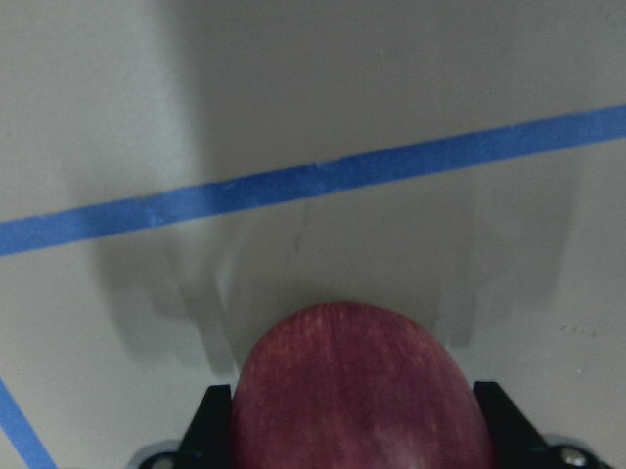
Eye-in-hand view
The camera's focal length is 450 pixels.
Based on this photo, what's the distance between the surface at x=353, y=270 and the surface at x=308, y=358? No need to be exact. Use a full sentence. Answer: In the real scene, the surface at x=353, y=270 and the surface at x=308, y=358 are separated by 3 cm, point to point.
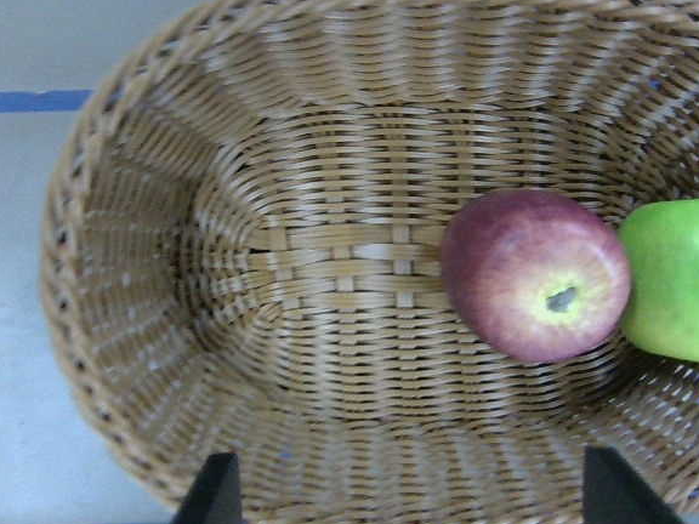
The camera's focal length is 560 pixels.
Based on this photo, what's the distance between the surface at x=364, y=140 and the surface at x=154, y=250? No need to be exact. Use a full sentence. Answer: In the real scene, the surface at x=364, y=140 and the surface at x=154, y=250 are separated by 12 cm, point to point.
